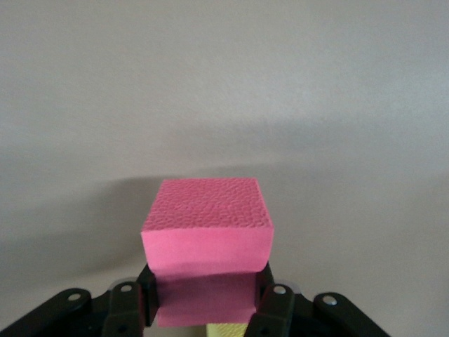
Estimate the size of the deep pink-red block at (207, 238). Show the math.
True size ≈ 7.9 cm
Edge pixels: (205, 178), (211, 322)
Apparent size = √((211 − 205)² + (322 − 178)²) = 144 px
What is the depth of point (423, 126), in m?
0.336
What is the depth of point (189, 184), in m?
0.161
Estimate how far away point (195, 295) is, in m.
0.136
